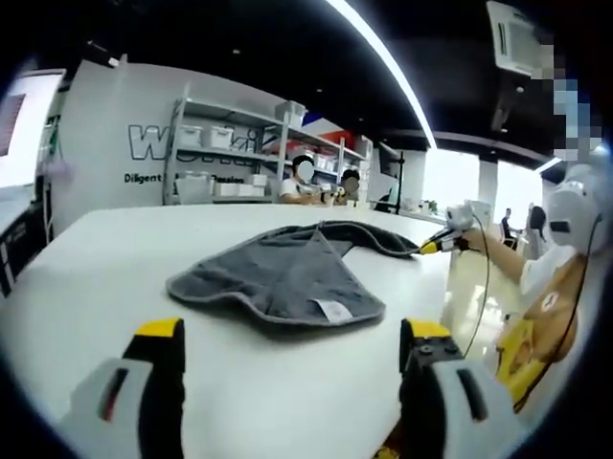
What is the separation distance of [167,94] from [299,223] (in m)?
2.73

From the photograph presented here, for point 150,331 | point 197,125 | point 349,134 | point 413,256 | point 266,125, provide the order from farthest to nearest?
point 349,134, point 266,125, point 197,125, point 413,256, point 150,331

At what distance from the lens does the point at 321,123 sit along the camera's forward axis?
4.21m

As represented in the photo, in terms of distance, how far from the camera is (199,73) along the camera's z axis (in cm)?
201.9

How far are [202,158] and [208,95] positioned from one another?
1.00m

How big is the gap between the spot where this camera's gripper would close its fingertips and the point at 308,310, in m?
0.09

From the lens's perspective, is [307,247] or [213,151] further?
[213,151]

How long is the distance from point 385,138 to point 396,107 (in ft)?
6.41

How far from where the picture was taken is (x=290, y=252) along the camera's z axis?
384mm

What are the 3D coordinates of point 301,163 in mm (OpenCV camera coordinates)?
(16, -676, 1992)

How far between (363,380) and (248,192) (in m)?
2.63

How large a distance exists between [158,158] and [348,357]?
2.85 m

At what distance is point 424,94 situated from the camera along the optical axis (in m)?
2.66

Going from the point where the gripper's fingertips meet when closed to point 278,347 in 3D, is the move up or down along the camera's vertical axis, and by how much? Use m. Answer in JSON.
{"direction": "down", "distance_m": 0.064}

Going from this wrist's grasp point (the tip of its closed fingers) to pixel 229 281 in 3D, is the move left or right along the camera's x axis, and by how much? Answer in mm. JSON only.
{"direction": "left", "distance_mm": 88}

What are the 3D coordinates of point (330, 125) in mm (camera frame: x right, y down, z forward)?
(768, -2537, 4450)

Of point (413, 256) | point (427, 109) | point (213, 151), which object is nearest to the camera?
point (413, 256)

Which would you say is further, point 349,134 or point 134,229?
point 349,134

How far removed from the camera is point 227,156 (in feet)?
9.07

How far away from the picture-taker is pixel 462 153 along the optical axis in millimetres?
4183

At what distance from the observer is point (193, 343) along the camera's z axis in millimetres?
150

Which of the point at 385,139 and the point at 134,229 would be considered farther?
the point at 385,139

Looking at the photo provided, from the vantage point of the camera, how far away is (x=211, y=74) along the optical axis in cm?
215.9

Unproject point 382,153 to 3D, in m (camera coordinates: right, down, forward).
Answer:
(0.913, -0.830, 1.972)

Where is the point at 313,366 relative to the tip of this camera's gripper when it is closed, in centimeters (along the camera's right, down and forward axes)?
(1.5, 7.2, 2.3)

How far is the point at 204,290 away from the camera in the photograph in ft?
0.74

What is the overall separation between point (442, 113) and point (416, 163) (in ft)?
7.48
